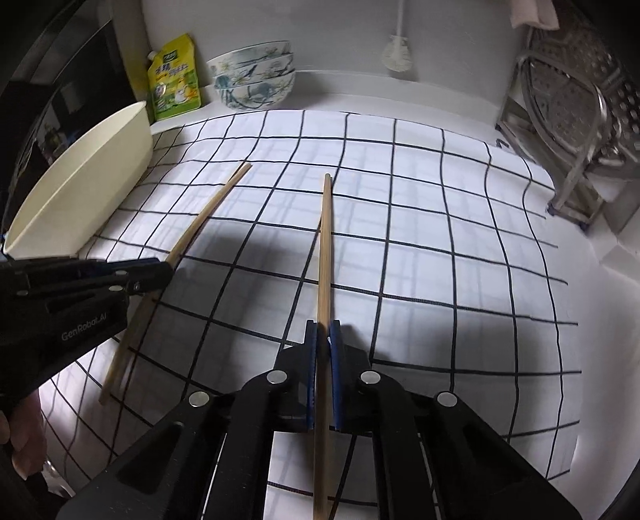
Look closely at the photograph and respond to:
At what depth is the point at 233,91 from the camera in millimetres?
232

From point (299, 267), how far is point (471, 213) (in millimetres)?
144

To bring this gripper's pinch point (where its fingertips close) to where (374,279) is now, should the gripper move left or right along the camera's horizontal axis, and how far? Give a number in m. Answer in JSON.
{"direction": "right", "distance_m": 0.030}

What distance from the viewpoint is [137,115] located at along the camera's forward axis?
17.2cm

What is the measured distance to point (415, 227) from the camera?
164 millimetres

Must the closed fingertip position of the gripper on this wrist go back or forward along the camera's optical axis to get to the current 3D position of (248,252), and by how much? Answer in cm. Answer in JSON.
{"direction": "forward", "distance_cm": 2.9}

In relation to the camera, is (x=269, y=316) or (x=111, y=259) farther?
(x=111, y=259)

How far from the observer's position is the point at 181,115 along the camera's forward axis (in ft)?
1.155

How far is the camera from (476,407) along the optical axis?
0.099 m

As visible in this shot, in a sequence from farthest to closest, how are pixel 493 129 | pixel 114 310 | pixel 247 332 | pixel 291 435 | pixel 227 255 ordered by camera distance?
pixel 493 129 → pixel 227 255 → pixel 247 332 → pixel 291 435 → pixel 114 310

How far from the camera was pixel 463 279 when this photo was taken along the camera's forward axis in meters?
0.139

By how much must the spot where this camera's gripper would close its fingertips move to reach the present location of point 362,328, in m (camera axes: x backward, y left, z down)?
(0.000, -0.021, -0.007)

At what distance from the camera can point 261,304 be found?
0.138 metres

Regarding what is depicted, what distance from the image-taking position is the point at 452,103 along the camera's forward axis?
0.283 metres

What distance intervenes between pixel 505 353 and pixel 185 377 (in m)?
0.188

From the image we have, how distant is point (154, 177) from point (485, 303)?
338 millimetres

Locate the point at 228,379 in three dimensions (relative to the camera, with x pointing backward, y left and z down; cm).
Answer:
(-11.6, 4.9, 5.7)

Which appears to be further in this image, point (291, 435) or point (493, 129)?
point (493, 129)

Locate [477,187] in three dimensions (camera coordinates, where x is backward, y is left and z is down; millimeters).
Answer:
(-186, -146, -80)

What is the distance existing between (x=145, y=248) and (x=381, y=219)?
0.622 feet

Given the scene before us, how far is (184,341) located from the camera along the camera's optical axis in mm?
126

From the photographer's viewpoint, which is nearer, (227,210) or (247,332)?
(247,332)

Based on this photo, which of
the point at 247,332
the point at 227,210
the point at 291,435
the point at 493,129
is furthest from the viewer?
the point at 493,129

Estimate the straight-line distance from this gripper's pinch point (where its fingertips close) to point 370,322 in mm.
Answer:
27

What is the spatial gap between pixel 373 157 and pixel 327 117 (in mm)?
64

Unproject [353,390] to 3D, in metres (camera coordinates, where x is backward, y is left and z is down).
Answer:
(-0.073, -0.010, 0.038)

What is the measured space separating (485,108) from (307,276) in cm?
40.9
